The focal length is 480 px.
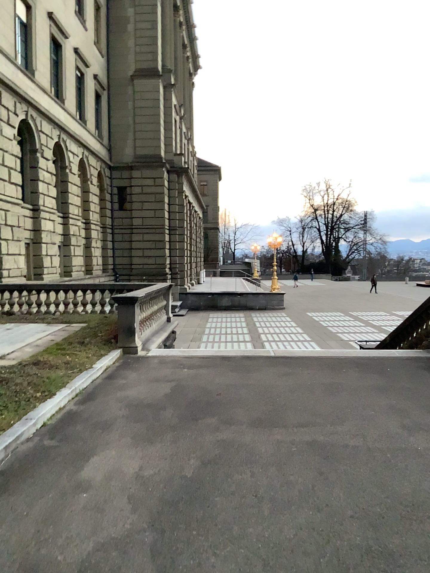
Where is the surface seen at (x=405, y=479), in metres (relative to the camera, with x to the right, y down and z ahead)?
(1.46, 1.52, 3.63)

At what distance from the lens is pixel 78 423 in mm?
4793

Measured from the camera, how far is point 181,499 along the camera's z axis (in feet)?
10.7

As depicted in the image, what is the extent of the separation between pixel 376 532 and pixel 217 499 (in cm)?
104

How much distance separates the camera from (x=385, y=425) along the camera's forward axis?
15.6ft

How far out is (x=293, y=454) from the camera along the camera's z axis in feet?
13.3

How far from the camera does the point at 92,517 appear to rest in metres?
3.03

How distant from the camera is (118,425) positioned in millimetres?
4734

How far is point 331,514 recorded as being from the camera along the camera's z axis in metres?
3.08

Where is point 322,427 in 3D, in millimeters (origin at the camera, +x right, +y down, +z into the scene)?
(1072, 1457, 4703)

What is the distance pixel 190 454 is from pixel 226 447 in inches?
13.5

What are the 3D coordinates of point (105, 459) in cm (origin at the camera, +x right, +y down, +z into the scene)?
(-90, 149, 395)

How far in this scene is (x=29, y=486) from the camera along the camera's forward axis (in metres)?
3.47

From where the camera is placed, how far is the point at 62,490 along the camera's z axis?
3.40 metres
